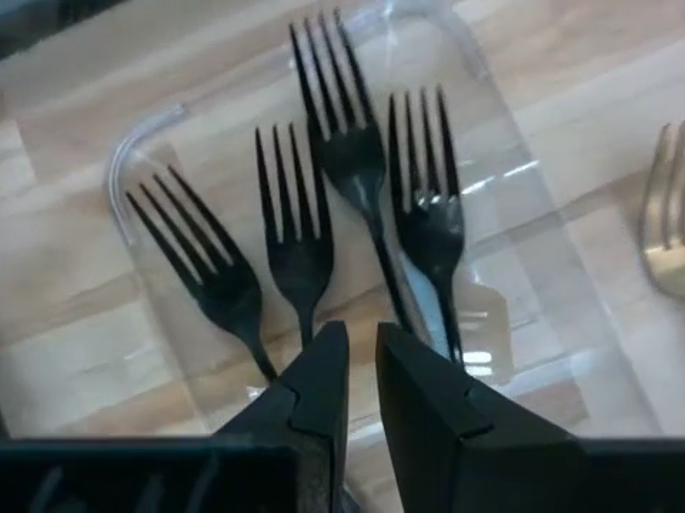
Query: To shift a zoomed-in viewing window from the gold fork at x=681, y=241 over to the dark metal fork at x=424, y=205, would the window move left or right?
Options: right | left
Result: left
Query: If you swept your gaze across the photo from one side edge to the other, which edge, left or right, should you start from to reach the gold fork at x=681, y=241 as early as possible?
Options: right | left
Result: right
